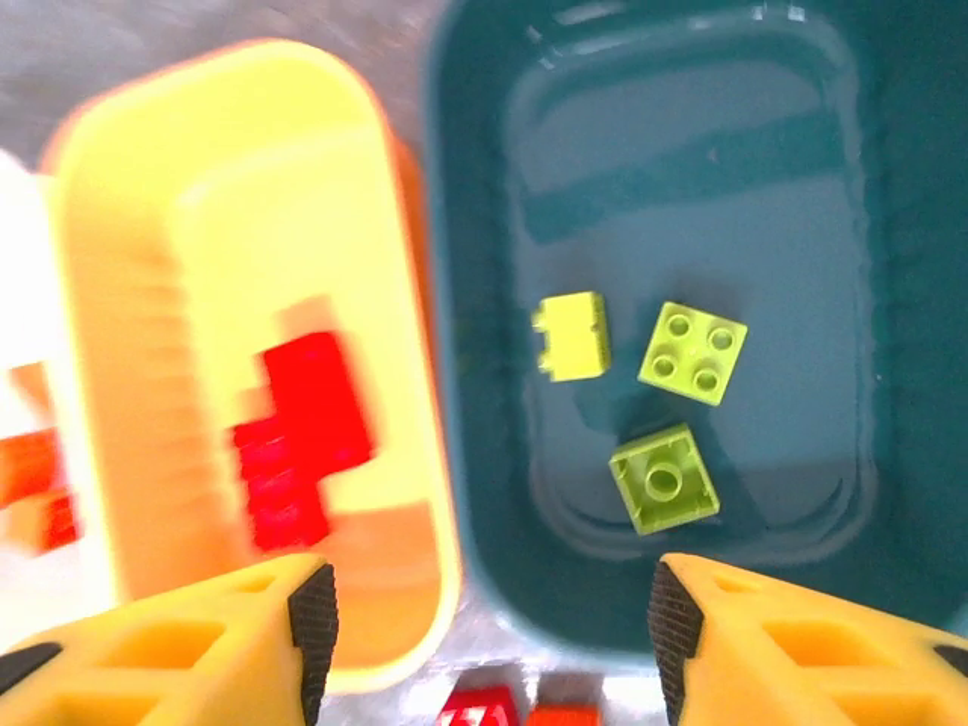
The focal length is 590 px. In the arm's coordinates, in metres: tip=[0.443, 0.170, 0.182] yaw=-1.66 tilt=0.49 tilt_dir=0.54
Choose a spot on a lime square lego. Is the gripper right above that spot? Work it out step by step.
Lime square lego: at (693, 347)
Going straight down, the gripper lands at: (609, 416)
Offset right in the picture ~ 0.033 m
Offset up in the picture ~ 0.031 m
Picture right, in the arm's axes = (cos(yaw), sin(yaw)) = (cos(-1.66), sin(-1.66)) = (-0.089, -0.996)
Picture up, in the arm's axes = (-sin(yaw), cos(yaw)) = (0.996, -0.089)
Move = offset right * picture right + offset up * picture up = 0.033 * (-0.089, -0.996) + 0.031 * (0.996, -0.089) = (0.028, -0.036) m
Goal = tip + move = (0.443, 0.170) + (0.028, -0.036) = (0.471, 0.134) m
Length of the move = sqrt(0.028**2 + (-0.036)**2) = 0.046 m
Lined up (within 0.02 m)? 0.046 >= 0.02, so no
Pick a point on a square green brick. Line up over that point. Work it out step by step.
Square green brick: at (660, 472)
Going straight down, the gripper lands at: (609, 416)
Offset right in the picture ~ 0.022 m
Offset up in the picture ~ -0.018 m
Picture right, in the arm's axes = (cos(yaw), sin(yaw)) = (cos(-1.66), sin(-1.66)) = (-0.089, -0.996)
Picture up, in the arm's axes = (-sin(yaw), cos(yaw)) = (0.996, -0.089)
Move = offset right * picture right + offset up * picture up = 0.022 * (-0.089, -0.996) + (-0.018) * (0.996, -0.089) = (-0.020, -0.020) m
Goal = tip + move = (0.443, 0.170) + (-0.020, -0.020) = (0.423, 0.150) m
Length of the move = sqrt((-0.020)**2 + (-0.020)**2) = 0.028 m
Lined up to begin with (within 0.02 m)? 0.028 >= 0.02, so no
